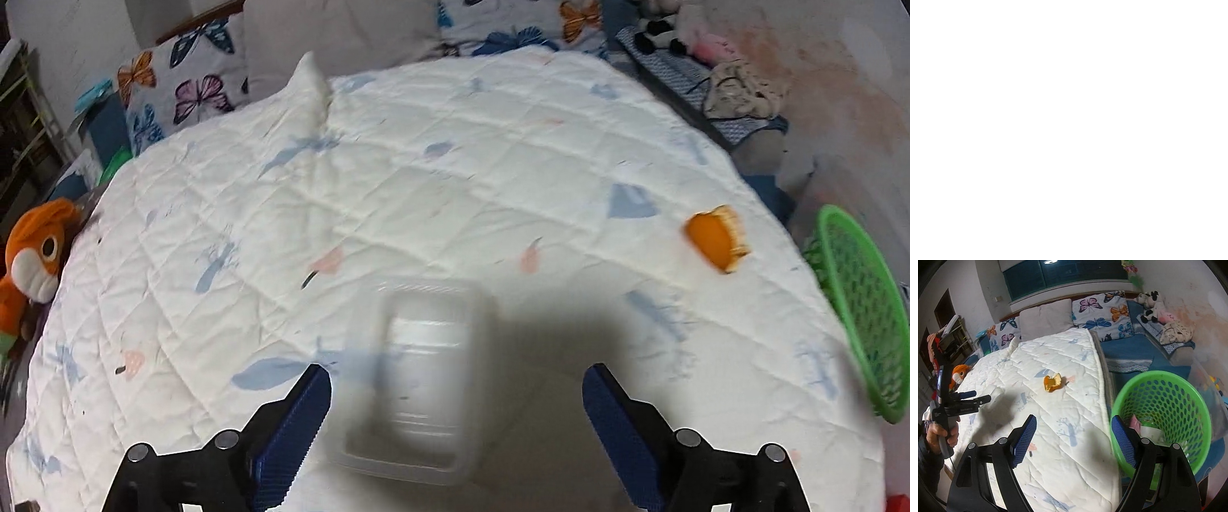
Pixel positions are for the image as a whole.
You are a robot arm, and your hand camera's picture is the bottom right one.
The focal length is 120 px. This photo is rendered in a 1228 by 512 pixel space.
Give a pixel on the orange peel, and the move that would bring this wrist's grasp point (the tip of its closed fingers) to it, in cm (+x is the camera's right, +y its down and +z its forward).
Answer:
(1052,382), offset (-5.3, -4.3, 15.6)

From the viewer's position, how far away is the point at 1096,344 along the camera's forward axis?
0.418 m

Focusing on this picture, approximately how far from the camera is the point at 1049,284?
1432 millimetres

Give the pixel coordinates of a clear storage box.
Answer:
(1207,377)

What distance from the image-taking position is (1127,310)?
36.67 inches

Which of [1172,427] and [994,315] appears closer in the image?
[1172,427]

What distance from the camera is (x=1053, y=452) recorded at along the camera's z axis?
18.4 cm

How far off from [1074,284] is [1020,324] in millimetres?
1080

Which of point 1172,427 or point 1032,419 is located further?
point 1172,427

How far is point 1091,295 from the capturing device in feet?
3.093

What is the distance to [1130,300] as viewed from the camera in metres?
0.913

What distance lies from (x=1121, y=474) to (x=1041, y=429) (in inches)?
6.77

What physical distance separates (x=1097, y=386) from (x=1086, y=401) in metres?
0.047

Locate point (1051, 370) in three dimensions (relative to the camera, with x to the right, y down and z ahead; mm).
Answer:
(-68, -43, 348)

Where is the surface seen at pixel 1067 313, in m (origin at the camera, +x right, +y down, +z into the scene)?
(-0.061, -0.680, 0.988)

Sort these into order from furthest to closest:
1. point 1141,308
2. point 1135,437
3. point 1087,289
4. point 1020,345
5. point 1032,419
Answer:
point 1087,289
point 1141,308
point 1020,345
point 1032,419
point 1135,437

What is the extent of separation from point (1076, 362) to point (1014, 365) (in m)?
0.260

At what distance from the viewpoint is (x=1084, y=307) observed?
0.939 m

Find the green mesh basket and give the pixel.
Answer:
(1170, 380)

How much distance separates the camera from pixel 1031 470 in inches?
6.44
